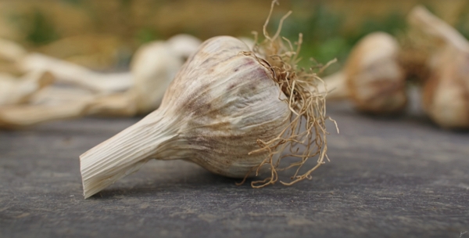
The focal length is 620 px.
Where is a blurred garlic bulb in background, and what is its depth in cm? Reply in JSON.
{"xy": [371, 77], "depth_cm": 42.5}
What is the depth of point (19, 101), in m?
0.399
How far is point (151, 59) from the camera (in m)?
0.410
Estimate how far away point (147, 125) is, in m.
0.285
